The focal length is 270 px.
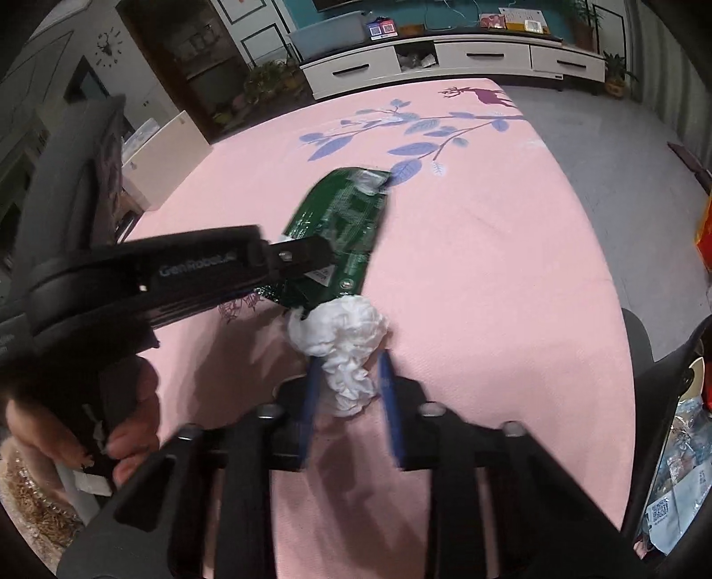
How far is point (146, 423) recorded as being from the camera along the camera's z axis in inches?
2.86

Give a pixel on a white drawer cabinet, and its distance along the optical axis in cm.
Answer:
[445, 63], 114.0 cm

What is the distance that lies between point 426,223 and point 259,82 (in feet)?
6.79

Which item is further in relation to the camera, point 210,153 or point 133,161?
point 210,153

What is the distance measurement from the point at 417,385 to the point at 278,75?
83.77 inches

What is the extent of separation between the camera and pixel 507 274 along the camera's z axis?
5.36 inches

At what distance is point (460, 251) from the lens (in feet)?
0.51

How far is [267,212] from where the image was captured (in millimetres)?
244

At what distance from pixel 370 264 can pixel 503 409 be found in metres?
0.11

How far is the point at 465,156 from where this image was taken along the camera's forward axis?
20.3cm

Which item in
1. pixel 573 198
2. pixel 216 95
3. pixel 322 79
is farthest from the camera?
pixel 216 95

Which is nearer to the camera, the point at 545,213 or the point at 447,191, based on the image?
the point at 545,213

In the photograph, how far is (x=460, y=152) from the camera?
208 mm

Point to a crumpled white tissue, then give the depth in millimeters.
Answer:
(347, 339), 118 millimeters

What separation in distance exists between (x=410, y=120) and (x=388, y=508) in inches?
13.44

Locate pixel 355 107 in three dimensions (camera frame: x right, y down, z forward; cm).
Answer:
(0.4, -26.8, 33.9)

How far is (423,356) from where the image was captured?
12.9 centimetres

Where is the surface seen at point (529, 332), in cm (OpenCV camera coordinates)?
(8.8, 2.1, 11.6)

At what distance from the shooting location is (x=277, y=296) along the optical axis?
14.2 centimetres
